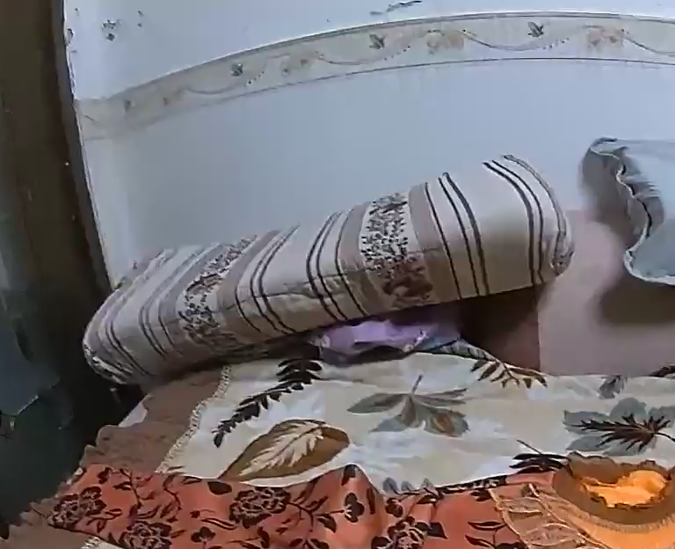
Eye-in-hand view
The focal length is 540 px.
estimated depth of pixel [585, 251]	780 millimeters.
depth of pixel [290, 464]	615 millimeters.
depth excess of pixel [185, 181] over pixel [308, 6]	182 millimeters.
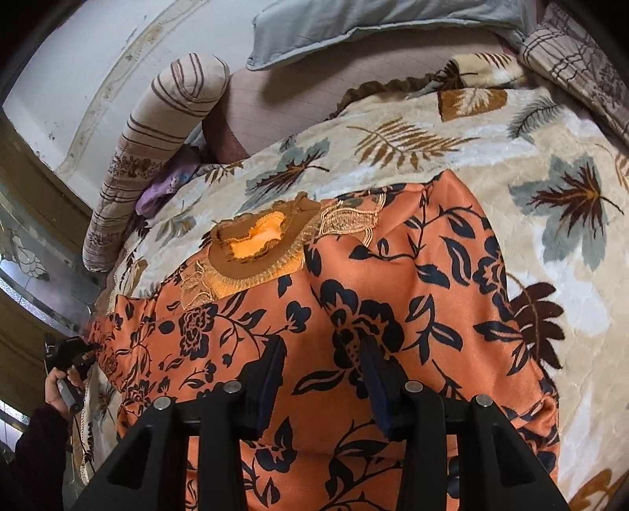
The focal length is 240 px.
estimated depth of pixel [239, 92]	379 millimeters.
depth of pixel [210, 259]	303 millimeters.
depth excess of pixel [384, 231] over pixel [456, 408]	133 millimeters.
